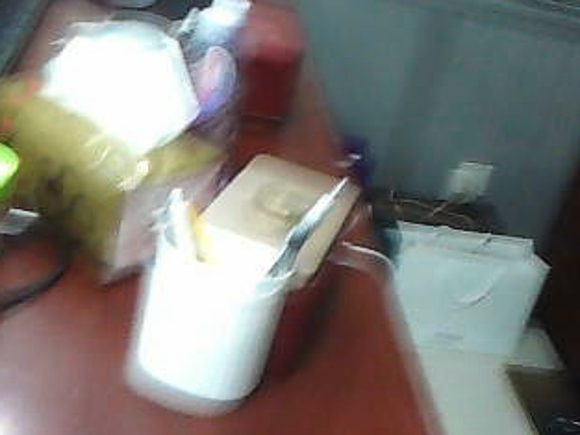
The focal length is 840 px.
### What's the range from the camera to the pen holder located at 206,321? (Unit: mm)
520 mm

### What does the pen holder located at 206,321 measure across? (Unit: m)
0.088 m

